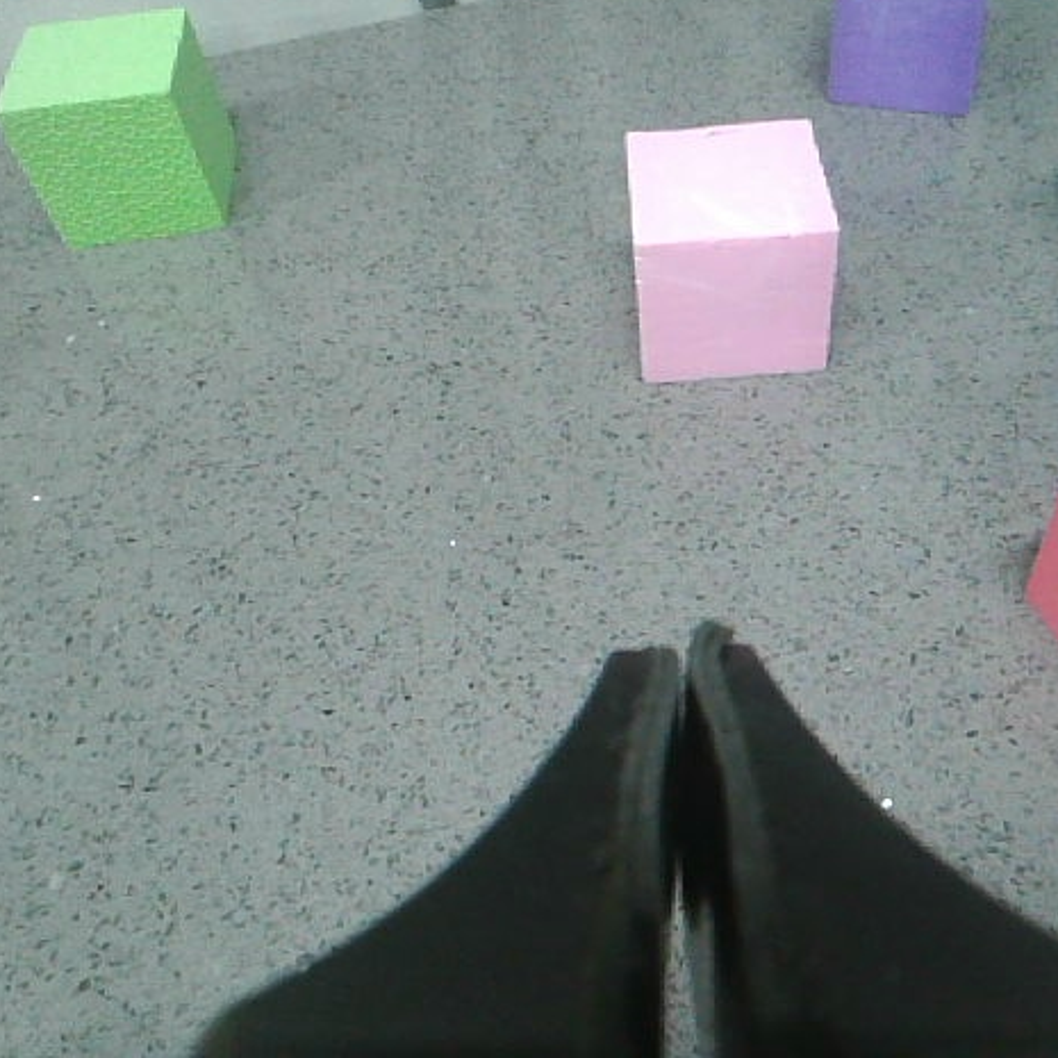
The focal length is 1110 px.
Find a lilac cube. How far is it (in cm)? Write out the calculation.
Position in the image: (908, 35)
Opposite edges: (834, 28), (982, 41)
Span in pixels = √((982 − 834)² + (41 − 28)²) = 149 px
Actual span ≈ 5.9 cm
Distance = focal length × actual span / span in pixels = 1110 × 5.9 / 149 = 44.0 cm
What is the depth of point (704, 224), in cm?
33.5
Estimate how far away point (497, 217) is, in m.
0.438
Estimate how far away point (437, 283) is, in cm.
41.3
